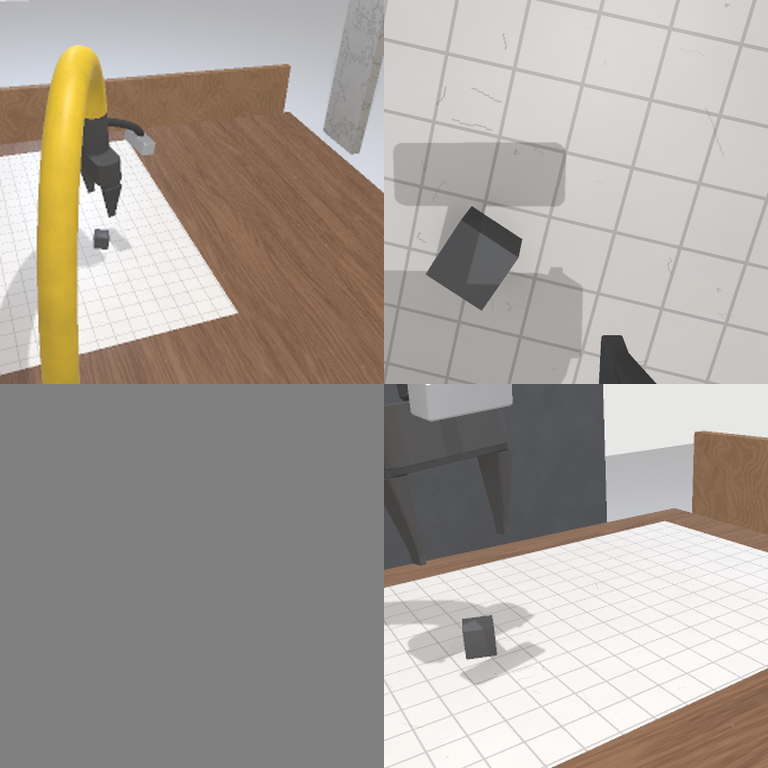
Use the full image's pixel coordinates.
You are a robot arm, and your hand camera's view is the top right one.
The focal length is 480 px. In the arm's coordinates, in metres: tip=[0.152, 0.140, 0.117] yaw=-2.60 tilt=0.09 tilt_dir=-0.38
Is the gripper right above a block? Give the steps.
Block: pixel (476, 258)
Where the gripper would land: (482, 265)
Offset right in the image ≈ -0.002 m
Offset up in the image ≈ 0.002 m
Image right, in the arm's axes = (cos(yaw), sin(yaw)) = (cos(-2.60), sin(-2.60)) = (-0.857, -0.516)
Image up, in the arm's axes = (-sin(yaw), cos(yaw)) = (0.516, -0.857)
Move = offset right · image right + offset up · image up = -0.002 · (-0.857, -0.516) + 0.002 · (0.516, -0.857) = (0.003, -0.001) m
New position = tip + move = (0.152, 0.140) + (0.003, -0.001) = (0.155, 0.139) m
Length of the move = √(0.003² + (-0.001)²) = 0.003 m
Lined up (within 0.02 m)? 0.003 < 0.02, so yes
